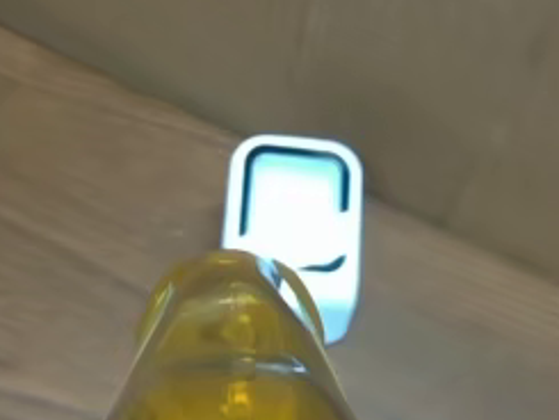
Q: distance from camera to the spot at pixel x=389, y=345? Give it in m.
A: 0.526
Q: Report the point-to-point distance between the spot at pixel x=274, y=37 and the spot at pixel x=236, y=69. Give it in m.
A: 0.052
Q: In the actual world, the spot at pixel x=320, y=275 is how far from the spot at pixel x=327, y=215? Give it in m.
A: 0.040
